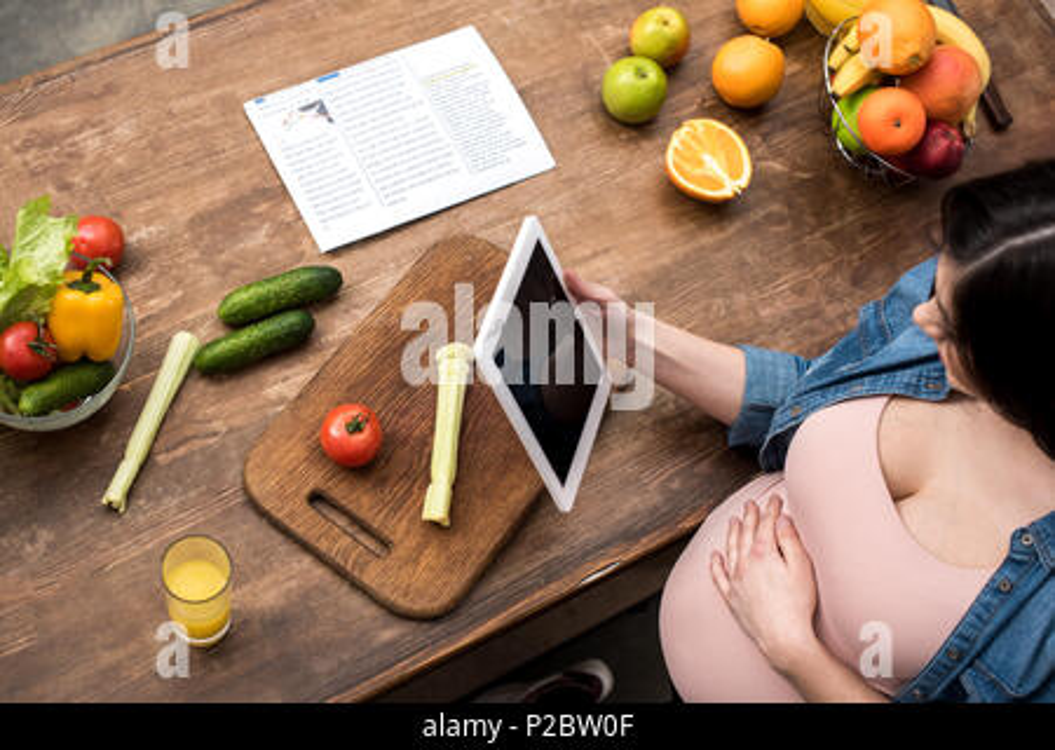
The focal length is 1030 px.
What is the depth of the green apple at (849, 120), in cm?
175.0
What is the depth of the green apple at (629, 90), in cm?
177.1
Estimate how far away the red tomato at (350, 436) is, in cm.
147.6
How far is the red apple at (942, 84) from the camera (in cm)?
166.7
